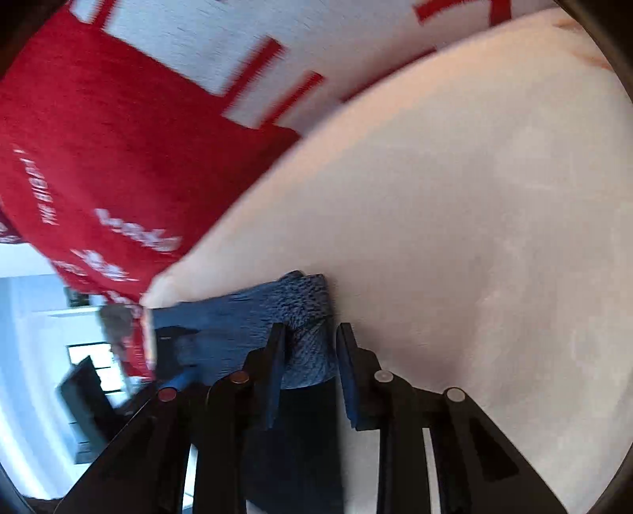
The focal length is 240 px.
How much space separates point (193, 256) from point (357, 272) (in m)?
0.281

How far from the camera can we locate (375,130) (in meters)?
0.117

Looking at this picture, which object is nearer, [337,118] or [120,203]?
[337,118]

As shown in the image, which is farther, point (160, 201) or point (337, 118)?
point (160, 201)

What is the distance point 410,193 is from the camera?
107mm

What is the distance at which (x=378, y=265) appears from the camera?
120 millimetres

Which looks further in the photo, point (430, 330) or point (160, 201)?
point (160, 201)

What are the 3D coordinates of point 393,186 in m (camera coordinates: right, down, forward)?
(0.041, -0.042, 0.113)

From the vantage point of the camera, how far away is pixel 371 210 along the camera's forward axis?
0.123 metres

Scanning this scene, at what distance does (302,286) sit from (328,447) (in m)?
0.111

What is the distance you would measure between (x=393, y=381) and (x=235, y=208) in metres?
0.198

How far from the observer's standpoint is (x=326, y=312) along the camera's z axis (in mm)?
133

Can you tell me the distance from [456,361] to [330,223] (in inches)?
4.00

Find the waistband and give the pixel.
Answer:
(309, 316)

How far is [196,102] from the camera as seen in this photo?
0.102 metres

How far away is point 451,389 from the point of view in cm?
6.6

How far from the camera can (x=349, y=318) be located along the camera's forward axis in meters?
0.131

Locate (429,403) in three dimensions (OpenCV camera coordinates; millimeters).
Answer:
(40, 46, 66)
